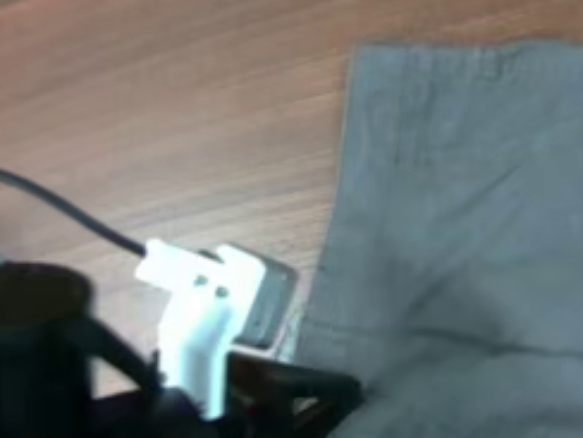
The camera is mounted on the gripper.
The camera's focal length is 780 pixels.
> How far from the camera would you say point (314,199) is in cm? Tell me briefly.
The range from the camera to point (314,199) is 51.1 cm.
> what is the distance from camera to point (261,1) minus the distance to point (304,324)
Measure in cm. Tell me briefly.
The camera's distance to point (261,1) is greater than its distance to point (304,324) by 8.5 cm.
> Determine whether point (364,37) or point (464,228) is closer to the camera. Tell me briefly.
Comparing how far point (364,37) and point (464,228) are from the camera, the nearer is point (464,228).
